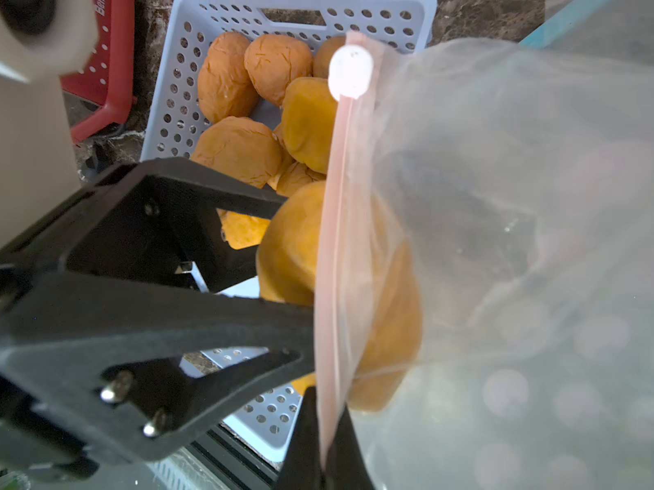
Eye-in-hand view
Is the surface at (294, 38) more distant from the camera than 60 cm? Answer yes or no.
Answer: no
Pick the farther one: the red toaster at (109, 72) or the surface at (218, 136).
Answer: red toaster at (109, 72)
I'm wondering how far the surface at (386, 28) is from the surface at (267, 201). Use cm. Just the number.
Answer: 18.0
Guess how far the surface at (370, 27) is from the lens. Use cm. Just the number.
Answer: 21.6
